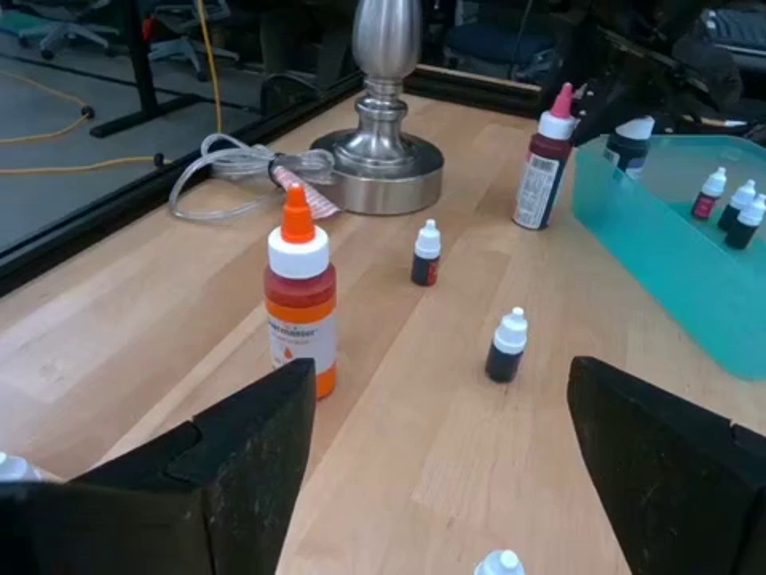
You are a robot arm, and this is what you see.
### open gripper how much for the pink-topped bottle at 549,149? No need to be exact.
The real-world width of the pink-topped bottle at 549,149 is close to 3 centimetres.

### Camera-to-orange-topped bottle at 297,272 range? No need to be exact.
The orange-topped bottle at 297,272 lies at roughly 23 centimetres from the camera.

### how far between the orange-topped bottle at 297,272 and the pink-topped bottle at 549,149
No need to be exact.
The straight-line distance between the orange-topped bottle at 297,272 and the pink-topped bottle at 549,149 is 27 centimetres.

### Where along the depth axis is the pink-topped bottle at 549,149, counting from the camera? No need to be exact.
The pink-topped bottle at 549,149 lies at roughly 41 centimetres from the camera.

